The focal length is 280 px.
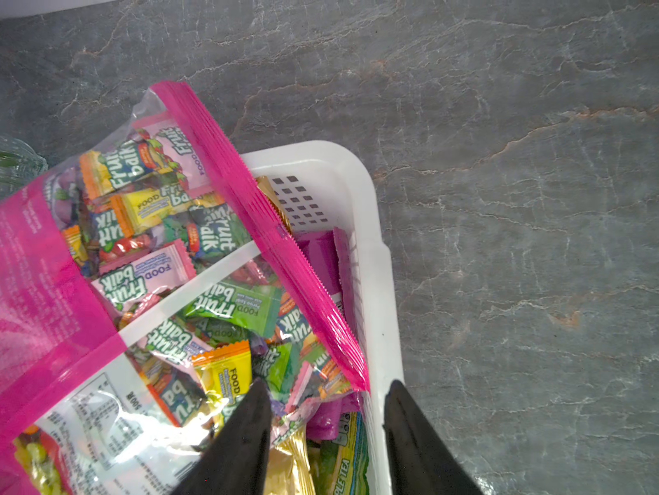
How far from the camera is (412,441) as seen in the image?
2.74 inches

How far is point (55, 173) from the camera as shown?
0.152 m

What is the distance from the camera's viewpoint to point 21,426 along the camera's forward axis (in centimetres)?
13.4

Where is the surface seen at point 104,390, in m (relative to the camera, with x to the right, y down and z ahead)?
(-0.111, 0.066, 0.136)

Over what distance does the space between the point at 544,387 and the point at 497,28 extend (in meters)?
0.274

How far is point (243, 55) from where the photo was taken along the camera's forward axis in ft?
0.968

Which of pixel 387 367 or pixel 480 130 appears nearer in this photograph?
pixel 387 367

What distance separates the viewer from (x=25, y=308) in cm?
13.9

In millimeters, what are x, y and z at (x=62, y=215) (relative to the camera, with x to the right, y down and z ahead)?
(-145, -16, 146)

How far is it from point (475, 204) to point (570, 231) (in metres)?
0.069

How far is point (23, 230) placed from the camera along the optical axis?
0.479ft

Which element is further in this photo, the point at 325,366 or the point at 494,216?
the point at 494,216

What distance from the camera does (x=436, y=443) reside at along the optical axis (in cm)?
6.9

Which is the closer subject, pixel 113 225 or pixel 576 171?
pixel 113 225

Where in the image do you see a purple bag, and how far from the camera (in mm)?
(321,258), 189 mm

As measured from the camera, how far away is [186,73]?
31.3 cm

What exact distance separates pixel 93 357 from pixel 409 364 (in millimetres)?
217

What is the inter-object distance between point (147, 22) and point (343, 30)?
25.5cm
